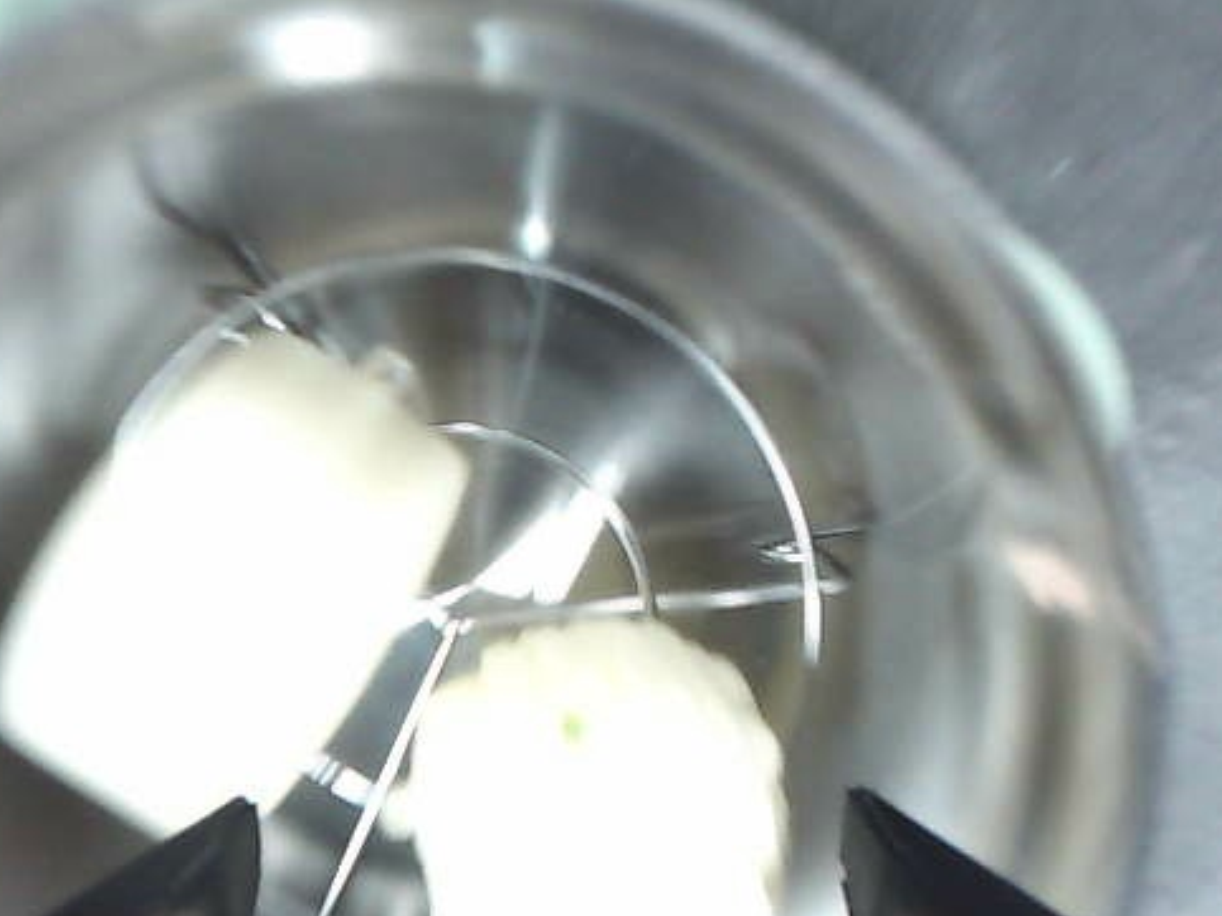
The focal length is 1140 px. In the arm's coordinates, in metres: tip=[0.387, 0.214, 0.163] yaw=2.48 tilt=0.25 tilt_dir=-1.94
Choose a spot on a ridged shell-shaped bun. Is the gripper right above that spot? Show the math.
Ridged shell-shaped bun: pixel (598, 821)
Going straight down, the gripper lands at: (567, 775)
Offset right in the image ≈ 0.004 m
Offset up in the image ≈ -0.006 m
Image right, in the arm's axes = (cos(yaw), sin(yaw)) = (cos(2.48), sin(2.48)) = (-0.789, 0.614)
Image up, in the arm's axes = (-sin(yaw), cos(yaw)) = (-0.614, -0.789)
Move = offset right * image right + offset up * image up = 0.004 * (-0.789, 0.614) + (-0.006) * (-0.614, -0.789) = (0.001, 0.007) m
Goal = tip + move = (0.387, 0.214) + (0.001, 0.007) = (0.388, 0.221) m
Length of the move = sqrt(0.001^2 + 0.007^2) = 0.007 m
Lined up (within 0.02 m)? 0.007 < 0.02, so yes
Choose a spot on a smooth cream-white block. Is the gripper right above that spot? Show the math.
Smooth cream-white block: pixel (226, 575)
Going straight down, the gripper lands at: (567, 775)
Offset right in the image ≈ -0.039 m
Offset up in the image ≈ 0.026 m
Image right, in the arm's axes = (cos(yaw), sin(yaw)) = (cos(2.48), sin(2.48)) = (-0.789, 0.614)
Image up, in the arm's axes = (-sin(yaw), cos(yaw)) = (-0.614, -0.789)
Move = offset right * image right + offset up * image up = -0.039 * (-0.789, 0.614) + 0.026 * (-0.614, -0.789) = (0.015, -0.044) m
Goal = tip + move = (0.387, 0.214) + (0.015, -0.044) = (0.402, 0.170) m
Length of the move = sqrt(0.015^2 + (-0.044)^2) = 0.046 m
Lined up (within 0.02 m)? 0.046 >= 0.02, so no
